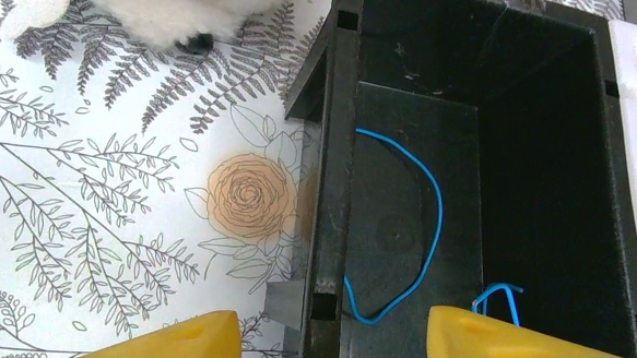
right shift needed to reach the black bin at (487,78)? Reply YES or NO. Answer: YES.
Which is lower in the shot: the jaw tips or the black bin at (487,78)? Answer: The jaw tips.
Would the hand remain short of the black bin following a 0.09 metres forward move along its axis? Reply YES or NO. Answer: YES.
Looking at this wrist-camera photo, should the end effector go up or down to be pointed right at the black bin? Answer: up
